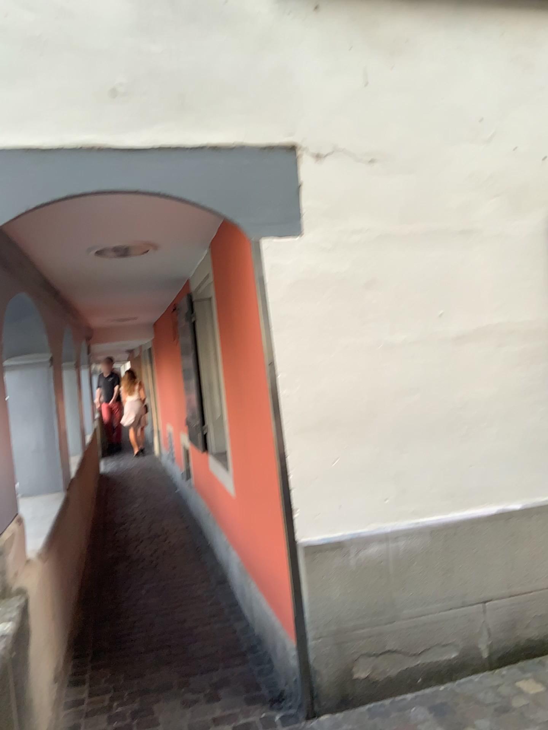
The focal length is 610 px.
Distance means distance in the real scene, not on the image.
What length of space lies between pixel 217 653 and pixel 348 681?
2.79 ft

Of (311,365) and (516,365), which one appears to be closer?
(311,365)

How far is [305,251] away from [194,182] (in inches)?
21.1

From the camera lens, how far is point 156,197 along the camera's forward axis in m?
2.53

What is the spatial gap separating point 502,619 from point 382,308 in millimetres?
1482

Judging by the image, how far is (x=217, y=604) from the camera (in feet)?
12.4

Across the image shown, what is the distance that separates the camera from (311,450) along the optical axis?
2.55 m

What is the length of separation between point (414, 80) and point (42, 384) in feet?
10.2

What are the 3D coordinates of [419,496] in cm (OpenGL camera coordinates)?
(63, -58, -266)

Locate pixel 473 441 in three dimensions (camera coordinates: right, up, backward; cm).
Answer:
(89, -35, -274)

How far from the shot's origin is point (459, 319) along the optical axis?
274cm

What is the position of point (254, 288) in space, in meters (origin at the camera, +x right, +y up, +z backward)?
(-0.09, 0.31, -2.55)

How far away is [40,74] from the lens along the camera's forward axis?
233cm

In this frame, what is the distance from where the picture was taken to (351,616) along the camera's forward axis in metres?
2.53

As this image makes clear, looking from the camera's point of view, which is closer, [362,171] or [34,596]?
[34,596]

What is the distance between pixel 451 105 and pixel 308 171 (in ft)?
2.42

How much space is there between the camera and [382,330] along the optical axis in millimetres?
2648

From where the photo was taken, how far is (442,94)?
8.91 feet

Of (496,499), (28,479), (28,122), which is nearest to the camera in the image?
(28,122)

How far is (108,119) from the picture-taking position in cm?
240

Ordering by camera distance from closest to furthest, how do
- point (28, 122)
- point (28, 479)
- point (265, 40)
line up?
point (28, 122), point (265, 40), point (28, 479)

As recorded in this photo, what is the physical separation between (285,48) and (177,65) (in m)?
0.46
